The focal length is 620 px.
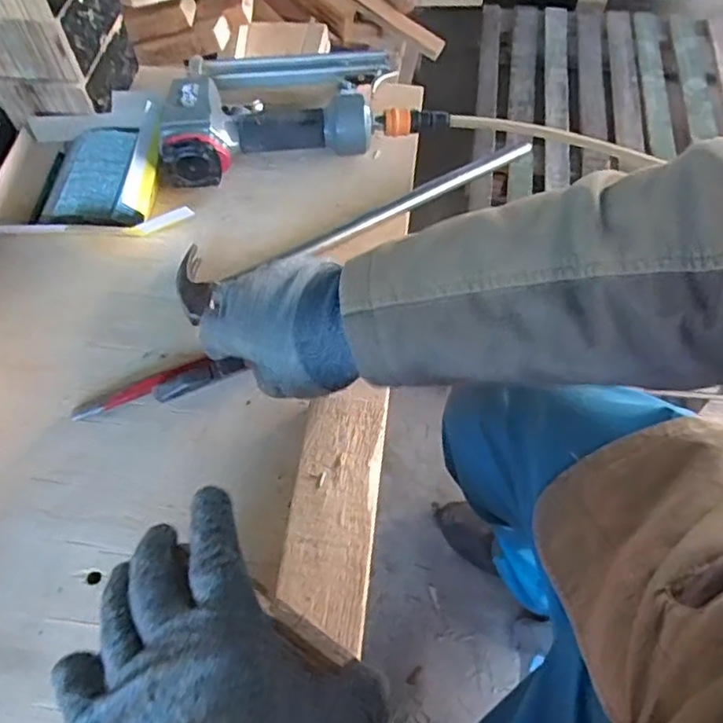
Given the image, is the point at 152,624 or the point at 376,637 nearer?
the point at 152,624

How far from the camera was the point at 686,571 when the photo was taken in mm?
399

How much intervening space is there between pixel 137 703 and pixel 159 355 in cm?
29.9

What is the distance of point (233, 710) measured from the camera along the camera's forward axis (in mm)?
241

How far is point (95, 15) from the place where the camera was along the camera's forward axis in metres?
0.599

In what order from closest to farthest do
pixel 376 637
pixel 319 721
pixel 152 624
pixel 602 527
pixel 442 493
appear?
1. pixel 319 721
2. pixel 152 624
3. pixel 602 527
4. pixel 376 637
5. pixel 442 493

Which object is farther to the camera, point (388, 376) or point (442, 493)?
point (442, 493)

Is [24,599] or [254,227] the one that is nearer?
[24,599]

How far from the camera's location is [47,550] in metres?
0.430

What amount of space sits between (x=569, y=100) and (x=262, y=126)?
1.063 meters

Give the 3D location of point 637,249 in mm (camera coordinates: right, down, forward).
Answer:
(137, -55, 307)

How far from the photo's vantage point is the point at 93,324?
52.5 centimetres

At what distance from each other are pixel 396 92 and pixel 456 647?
77.6cm

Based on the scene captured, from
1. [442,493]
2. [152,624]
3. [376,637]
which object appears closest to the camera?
[152,624]

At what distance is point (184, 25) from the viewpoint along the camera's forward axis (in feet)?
3.360

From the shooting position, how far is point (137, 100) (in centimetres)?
60.8

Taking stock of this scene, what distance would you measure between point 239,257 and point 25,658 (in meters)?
0.346

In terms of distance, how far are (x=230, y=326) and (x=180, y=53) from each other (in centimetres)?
84.8

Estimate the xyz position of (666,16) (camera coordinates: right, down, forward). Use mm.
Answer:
(753, -852, 1529)

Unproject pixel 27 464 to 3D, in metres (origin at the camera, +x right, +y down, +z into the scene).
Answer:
(-0.250, 0.077, 0.463)

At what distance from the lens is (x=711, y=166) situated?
0.983 ft

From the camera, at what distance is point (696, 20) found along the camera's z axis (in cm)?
152.8

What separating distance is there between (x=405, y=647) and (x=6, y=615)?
662mm
